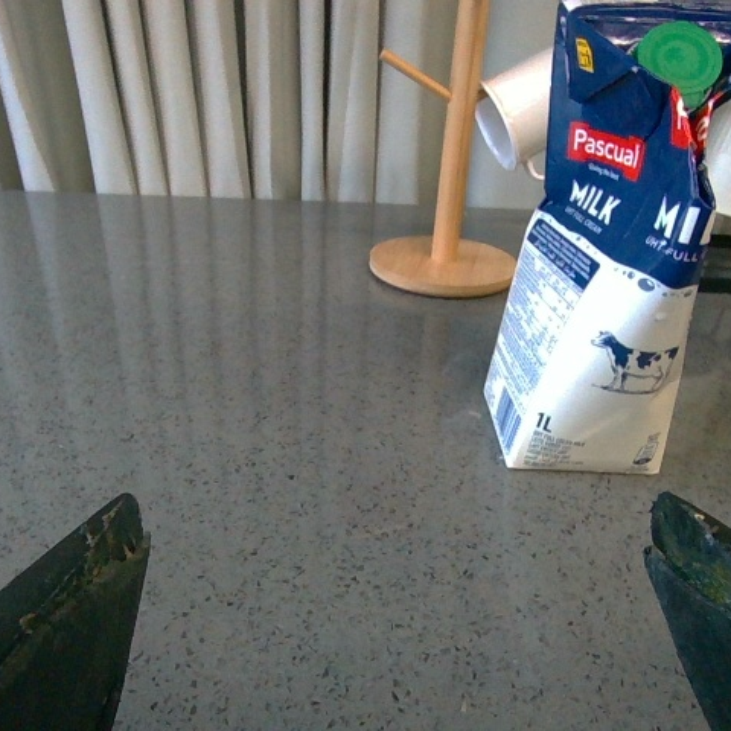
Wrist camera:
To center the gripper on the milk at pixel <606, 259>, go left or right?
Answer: right
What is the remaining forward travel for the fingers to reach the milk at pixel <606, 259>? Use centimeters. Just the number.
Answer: 15.3
